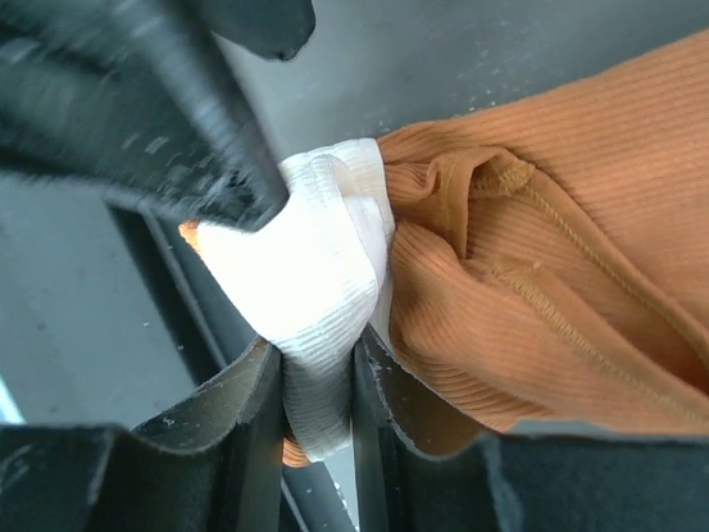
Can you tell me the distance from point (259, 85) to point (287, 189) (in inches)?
3.20

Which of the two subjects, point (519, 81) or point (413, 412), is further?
point (519, 81)

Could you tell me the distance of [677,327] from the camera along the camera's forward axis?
0.112 metres

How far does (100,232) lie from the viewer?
19.0 cm

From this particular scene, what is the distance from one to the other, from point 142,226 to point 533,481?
7.36 inches

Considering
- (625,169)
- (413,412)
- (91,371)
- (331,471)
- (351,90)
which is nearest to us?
(413,412)

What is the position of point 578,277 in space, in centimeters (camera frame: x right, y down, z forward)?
(5.2, 0.3, 11.7)

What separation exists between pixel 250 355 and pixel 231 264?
0.068 ft

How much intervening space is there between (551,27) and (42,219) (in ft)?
0.637

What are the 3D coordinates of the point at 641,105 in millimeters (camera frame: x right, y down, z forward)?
(59, -33, 106)

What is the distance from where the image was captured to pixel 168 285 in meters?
0.196

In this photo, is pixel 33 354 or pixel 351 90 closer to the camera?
pixel 351 90

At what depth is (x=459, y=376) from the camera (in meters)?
0.122

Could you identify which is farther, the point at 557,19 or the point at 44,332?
the point at 44,332

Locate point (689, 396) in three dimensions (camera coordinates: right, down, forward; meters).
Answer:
(0.065, 0.025, 0.100)

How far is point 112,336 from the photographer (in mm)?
202

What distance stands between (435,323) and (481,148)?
0.042m

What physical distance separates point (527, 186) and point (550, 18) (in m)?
0.040

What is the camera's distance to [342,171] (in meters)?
0.116

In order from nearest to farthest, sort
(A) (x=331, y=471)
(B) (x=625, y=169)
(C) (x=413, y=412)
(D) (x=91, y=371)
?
(C) (x=413, y=412), (B) (x=625, y=169), (A) (x=331, y=471), (D) (x=91, y=371)

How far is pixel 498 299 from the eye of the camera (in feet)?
0.347

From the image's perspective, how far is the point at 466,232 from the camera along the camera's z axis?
12.3cm

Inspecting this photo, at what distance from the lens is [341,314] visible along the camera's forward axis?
111 millimetres
